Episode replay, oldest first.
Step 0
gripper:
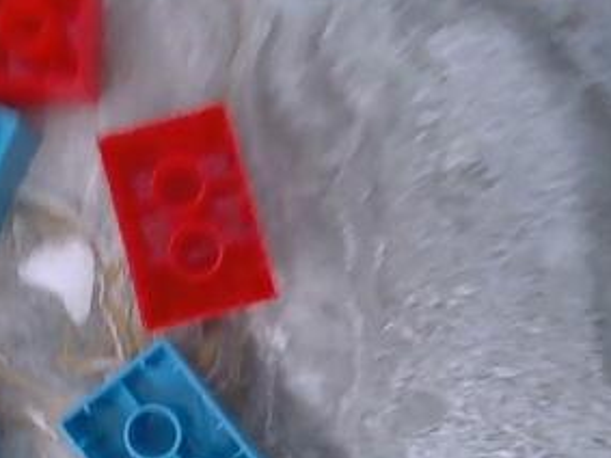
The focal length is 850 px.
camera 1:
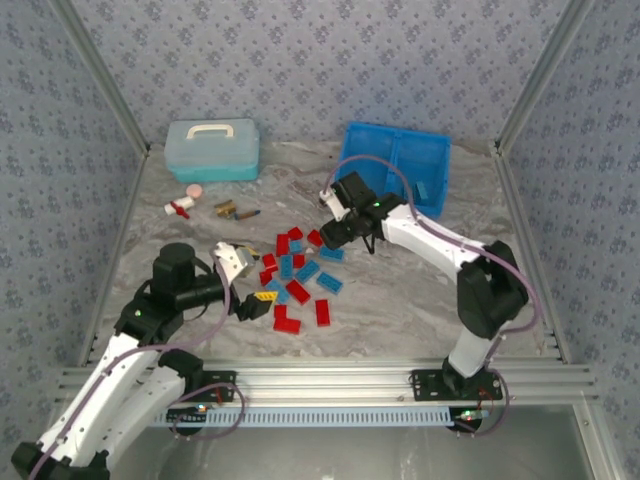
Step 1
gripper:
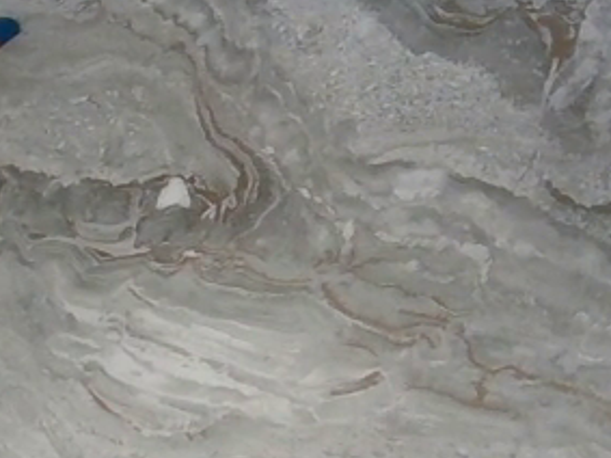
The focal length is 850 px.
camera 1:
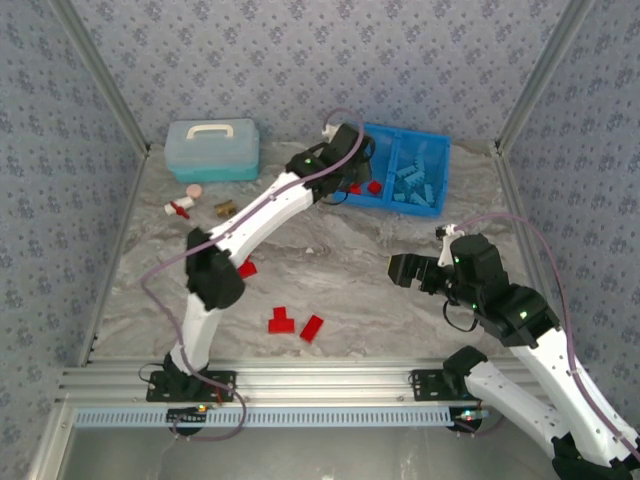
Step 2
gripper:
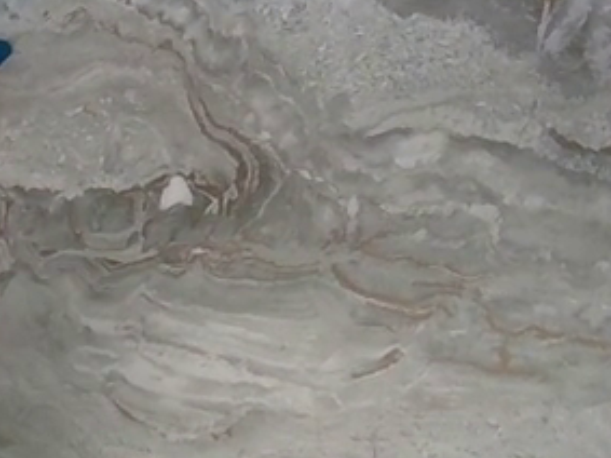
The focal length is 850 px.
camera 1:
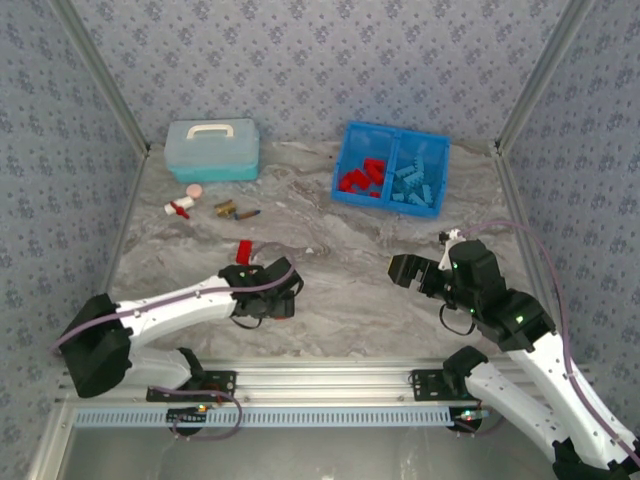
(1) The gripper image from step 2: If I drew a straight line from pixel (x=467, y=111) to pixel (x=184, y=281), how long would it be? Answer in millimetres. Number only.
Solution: 156
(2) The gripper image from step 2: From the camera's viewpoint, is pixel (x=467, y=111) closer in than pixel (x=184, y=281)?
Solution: yes
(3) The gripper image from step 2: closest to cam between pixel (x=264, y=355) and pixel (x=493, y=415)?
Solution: pixel (x=493, y=415)
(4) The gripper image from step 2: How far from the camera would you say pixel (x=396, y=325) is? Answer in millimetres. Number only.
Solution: 344
